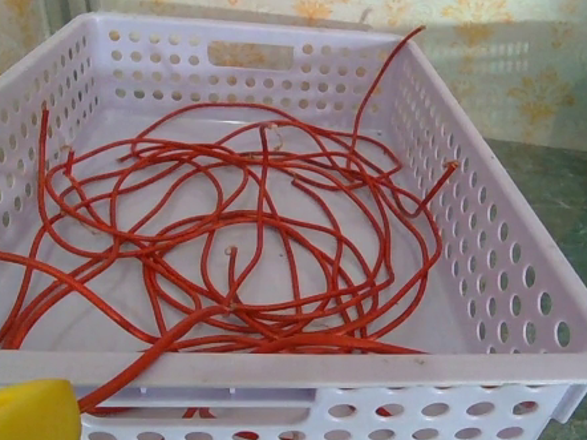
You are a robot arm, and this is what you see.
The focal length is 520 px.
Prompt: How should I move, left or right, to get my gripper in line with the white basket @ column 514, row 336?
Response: right

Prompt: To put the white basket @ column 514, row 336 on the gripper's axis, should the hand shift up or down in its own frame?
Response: Down

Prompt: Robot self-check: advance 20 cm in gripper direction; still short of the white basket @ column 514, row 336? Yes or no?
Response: No

